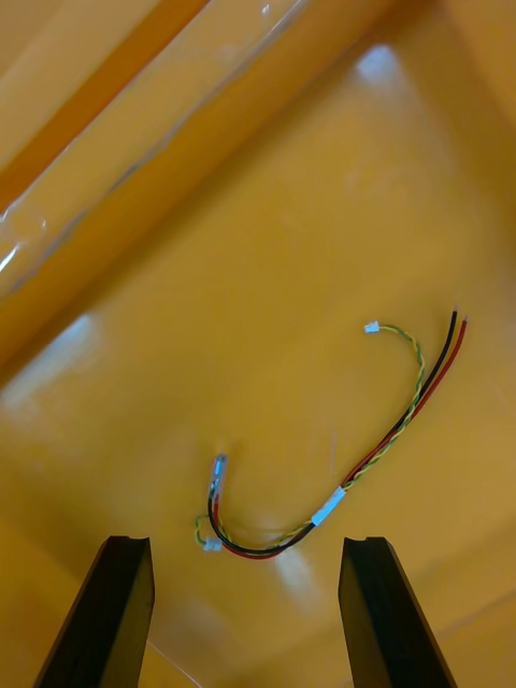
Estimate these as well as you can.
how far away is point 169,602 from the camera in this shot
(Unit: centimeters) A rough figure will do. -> 24 cm.
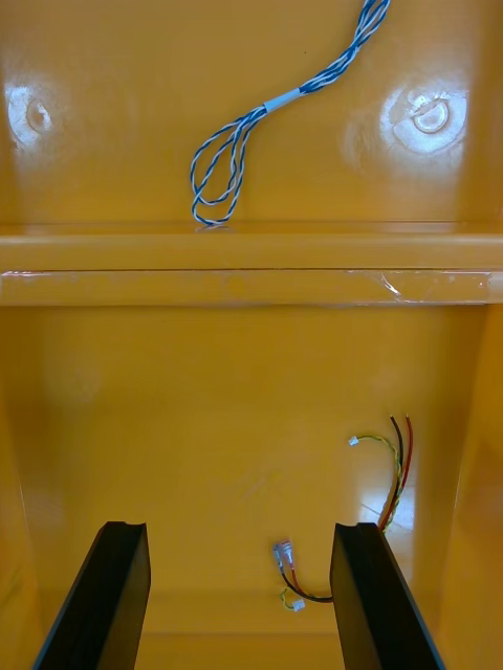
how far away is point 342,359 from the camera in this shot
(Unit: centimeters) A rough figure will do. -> 26 cm.
